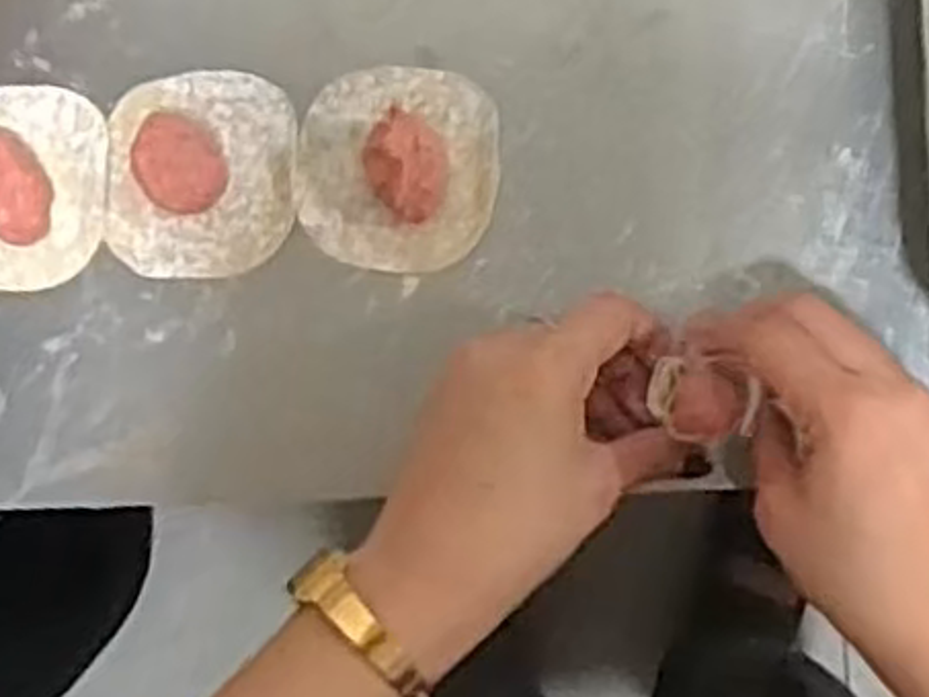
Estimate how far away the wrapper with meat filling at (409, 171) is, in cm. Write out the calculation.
Edge pixels: (396, 66), (396, 276)
Actual size ≈ 7.8 cm
Size in the image = 276 − 66 = 210 px
Focal length ≈ 1300 px
Distance = focal length × actual size ÷ size in the image = 1300 × 7.8 ÷ 210 = 48.3 cm
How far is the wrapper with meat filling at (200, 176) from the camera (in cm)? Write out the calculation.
Edge pixels: (199, 71), (199, 281)
Actual size ≈ 7.9 cm
Size in the image = 281 − 71 = 210 px
Distance = focal length × actual size ÷ size in the image = 1300 × 7.9 ÷ 210 = 48.9 cm
